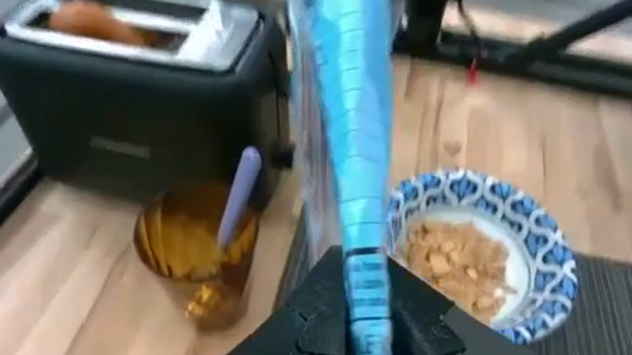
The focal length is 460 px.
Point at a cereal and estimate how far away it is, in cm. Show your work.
Pixel: (457, 259)
Opposite edges: (412, 224), (505, 294)
Size in pixels = √((505 - 412)² + (294 - 224)²) = 116 px
Real size ≈ 11.0 cm
Depth = focal length · real size / size in pixels = 460 · 11.0 / 116 = 43.6 cm
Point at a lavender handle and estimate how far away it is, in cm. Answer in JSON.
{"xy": [250, 159], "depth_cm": 32.9}
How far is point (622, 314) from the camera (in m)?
0.44
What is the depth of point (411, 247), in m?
0.46
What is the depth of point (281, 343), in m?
0.06
